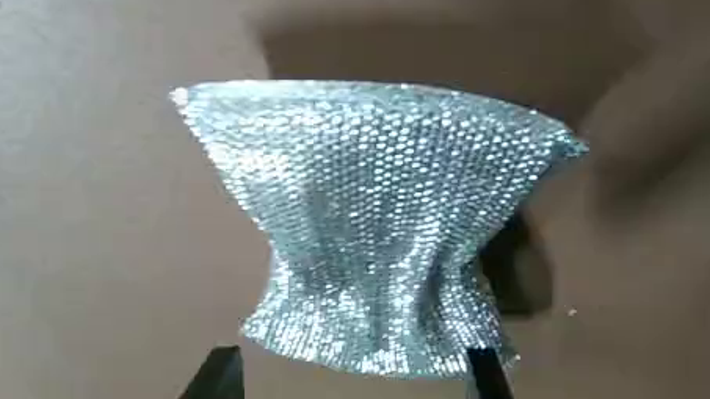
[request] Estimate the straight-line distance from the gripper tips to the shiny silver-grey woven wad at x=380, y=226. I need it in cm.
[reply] It measures 3.9 cm.
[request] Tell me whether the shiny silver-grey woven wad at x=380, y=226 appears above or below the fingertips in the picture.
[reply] In the picture, the shiny silver-grey woven wad at x=380, y=226 is above the fingertips.
